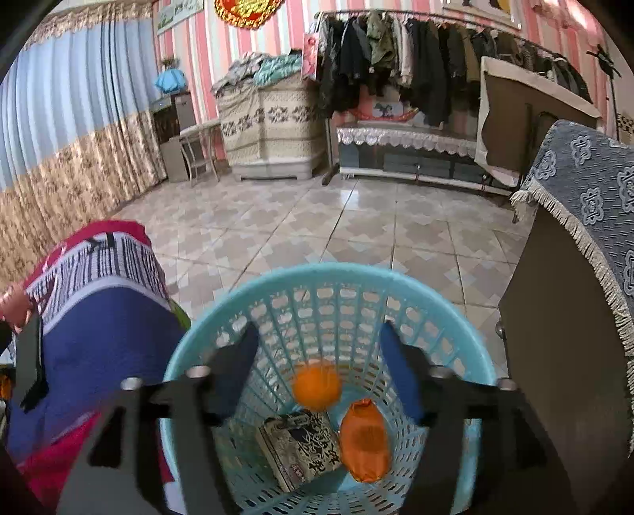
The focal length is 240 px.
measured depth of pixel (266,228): 1.3 metres
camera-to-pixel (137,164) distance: 2.0 metres
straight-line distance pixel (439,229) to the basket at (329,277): 1.1 metres
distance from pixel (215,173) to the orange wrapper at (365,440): 2.4 metres
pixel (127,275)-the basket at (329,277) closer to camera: the basket at (329,277)
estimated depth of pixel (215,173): 2.1 metres
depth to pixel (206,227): 1.4 metres
